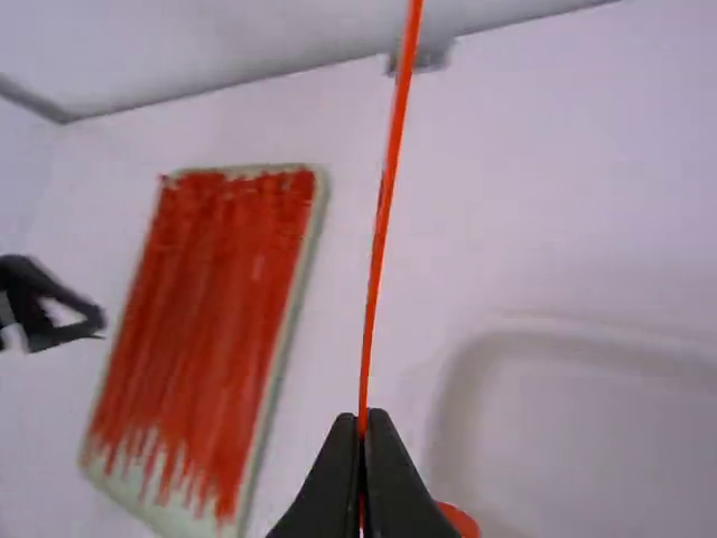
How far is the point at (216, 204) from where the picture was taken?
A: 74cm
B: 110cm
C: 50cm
C
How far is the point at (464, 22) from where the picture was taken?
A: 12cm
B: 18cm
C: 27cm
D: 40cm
D
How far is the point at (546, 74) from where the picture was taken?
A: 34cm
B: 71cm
A
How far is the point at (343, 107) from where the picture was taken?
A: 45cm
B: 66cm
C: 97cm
A
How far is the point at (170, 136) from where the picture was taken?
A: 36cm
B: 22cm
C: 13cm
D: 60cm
D
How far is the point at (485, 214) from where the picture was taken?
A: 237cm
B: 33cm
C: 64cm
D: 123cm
B
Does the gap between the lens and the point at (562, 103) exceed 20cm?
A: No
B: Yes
B
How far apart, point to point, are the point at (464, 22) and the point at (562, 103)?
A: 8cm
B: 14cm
B
